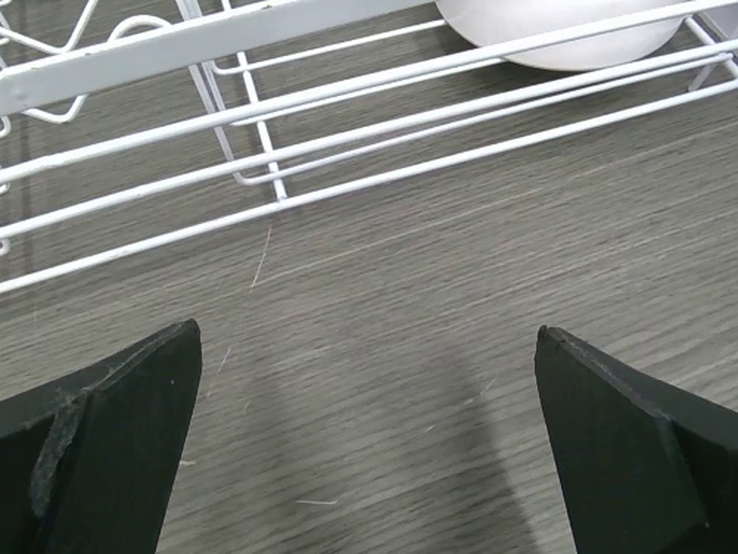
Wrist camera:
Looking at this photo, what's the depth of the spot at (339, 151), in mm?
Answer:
around 251 mm
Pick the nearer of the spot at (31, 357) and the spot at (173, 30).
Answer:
the spot at (173, 30)
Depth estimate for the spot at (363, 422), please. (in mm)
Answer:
around 197 mm
